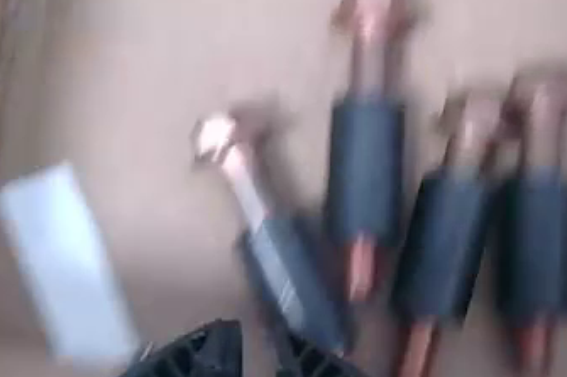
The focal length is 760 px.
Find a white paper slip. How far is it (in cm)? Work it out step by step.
Pixel: (46, 218)
Edge pixels: (29, 289), (107, 257)
Span in pixels = sqrt((107 - 29)**2 + (289 - 257)**2) = 84 px
Real span ~ 2.0 cm
Distance = focal length * real span / span in pixels = 760 * 2.0 / 84 = 18.1 cm
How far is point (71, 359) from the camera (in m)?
0.18
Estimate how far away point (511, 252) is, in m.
0.18
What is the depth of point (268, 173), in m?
0.18
